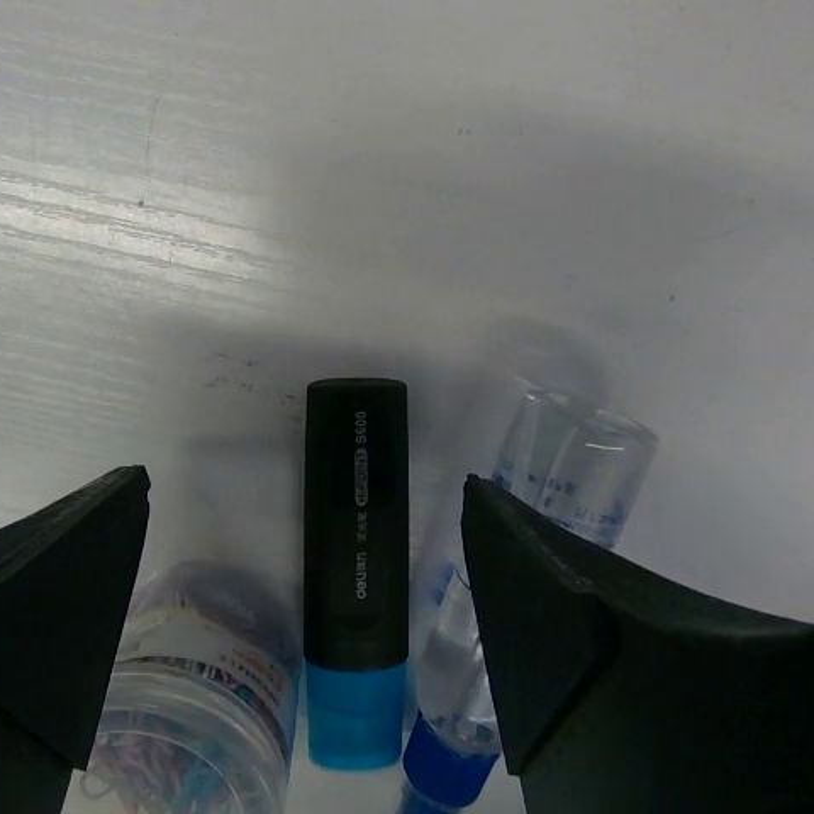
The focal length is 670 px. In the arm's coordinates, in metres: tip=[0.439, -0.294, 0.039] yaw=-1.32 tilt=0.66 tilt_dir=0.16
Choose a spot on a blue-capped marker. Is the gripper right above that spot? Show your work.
Blue-capped marker: pixel (356, 558)
Going straight down, the gripper lands at: (299, 468)
Error right in the picture ~ 0.014 m
Error up in the picture ~ -0.022 m
Picture right, in the arm's axes = (cos(yaw), sin(yaw)) = (cos(-1.32), sin(-1.32)) = (0.248, -0.969)
Picture up, in the arm's axes = (-sin(yaw), cos(yaw)) = (0.969, 0.248)
Move = error right * picture right + error up * picture up = 0.014 * (0.248, -0.969) + (-0.022) * (0.969, 0.248) = (-0.018, -0.019) m
Goal = tip + move = (0.439, -0.294) + (-0.018, -0.019) = (0.421, -0.313) m
Distance to move = sqrt((-0.018)**2 + (-0.019)**2) = 0.026 m
Lined up (within 0.02 m)? 0.026 >= 0.02, so no
